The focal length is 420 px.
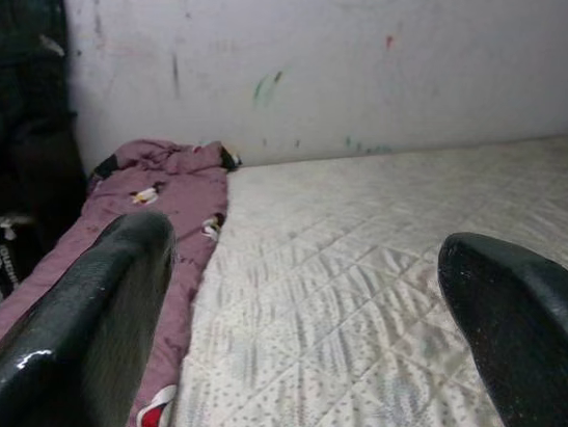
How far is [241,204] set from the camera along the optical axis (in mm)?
1192

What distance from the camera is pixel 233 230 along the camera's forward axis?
1.044m

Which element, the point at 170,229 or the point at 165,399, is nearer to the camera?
the point at 170,229

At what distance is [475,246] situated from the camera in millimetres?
88

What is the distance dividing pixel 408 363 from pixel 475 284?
577 millimetres

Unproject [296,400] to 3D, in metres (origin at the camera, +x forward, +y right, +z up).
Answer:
(0.568, 0.017, -0.252)

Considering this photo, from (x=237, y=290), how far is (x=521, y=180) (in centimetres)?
87.8

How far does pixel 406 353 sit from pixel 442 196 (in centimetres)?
60.9

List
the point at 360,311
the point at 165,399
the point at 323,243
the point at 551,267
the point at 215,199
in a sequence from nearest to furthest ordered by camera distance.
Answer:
1. the point at 551,267
2. the point at 165,399
3. the point at 360,311
4. the point at 323,243
5. the point at 215,199

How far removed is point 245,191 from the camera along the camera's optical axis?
127.2cm

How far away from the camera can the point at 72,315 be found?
0.061 m

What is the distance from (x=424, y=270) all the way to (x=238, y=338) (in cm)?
38.0

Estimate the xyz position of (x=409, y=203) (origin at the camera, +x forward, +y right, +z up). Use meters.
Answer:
(1.106, 0.328, 0.027)

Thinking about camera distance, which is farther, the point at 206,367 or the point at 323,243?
the point at 323,243

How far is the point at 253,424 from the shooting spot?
0.539 metres

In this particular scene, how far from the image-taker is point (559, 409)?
6.4 cm

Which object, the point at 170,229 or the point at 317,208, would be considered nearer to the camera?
the point at 170,229

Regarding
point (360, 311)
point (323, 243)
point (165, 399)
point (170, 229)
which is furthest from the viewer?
point (323, 243)

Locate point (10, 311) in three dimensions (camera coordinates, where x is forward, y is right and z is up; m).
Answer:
(0.790, -0.514, -0.184)

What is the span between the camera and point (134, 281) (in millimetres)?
76

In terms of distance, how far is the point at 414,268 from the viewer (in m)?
0.825

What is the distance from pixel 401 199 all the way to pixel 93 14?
3.584 ft

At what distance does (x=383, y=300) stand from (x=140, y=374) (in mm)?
700
